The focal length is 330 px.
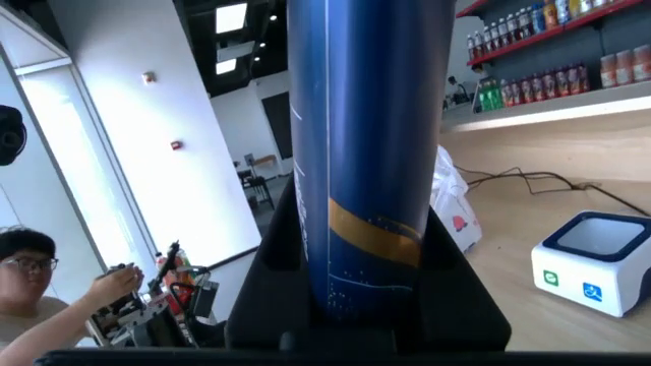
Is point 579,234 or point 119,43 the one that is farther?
point 119,43

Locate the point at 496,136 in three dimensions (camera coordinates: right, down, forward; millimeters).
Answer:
(449, -128, 879)

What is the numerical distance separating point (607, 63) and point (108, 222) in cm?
439.8

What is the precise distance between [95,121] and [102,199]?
882 mm

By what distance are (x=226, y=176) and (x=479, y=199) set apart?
381.8 centimetres

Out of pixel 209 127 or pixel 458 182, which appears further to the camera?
pixel 209 127

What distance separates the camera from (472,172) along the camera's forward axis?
1.010m

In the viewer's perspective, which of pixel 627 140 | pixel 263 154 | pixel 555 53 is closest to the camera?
pixel 627 140

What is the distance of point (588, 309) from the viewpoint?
378 millimetres

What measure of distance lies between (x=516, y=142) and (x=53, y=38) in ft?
14.839

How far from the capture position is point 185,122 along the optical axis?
406.8 cm

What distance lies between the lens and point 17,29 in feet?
9.769

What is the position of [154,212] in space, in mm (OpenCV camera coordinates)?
(-2040, 329, 3969)

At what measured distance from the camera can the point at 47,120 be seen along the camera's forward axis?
3.525 m

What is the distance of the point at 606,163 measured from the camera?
65.9cm

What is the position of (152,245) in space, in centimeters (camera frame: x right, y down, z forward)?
(-204.7, 70.9, 393.6)

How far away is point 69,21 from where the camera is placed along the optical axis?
11.928 ft

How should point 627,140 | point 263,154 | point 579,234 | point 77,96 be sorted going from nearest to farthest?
1. point 579,234
2. point 627,140
3. point 77,96
4. point 263,154

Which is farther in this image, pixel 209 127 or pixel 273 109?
pixel 273 109

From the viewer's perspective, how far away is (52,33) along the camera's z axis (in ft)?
11.726

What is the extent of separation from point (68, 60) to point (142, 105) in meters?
0.814

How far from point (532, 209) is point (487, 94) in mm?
2006

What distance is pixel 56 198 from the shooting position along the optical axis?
2664mm
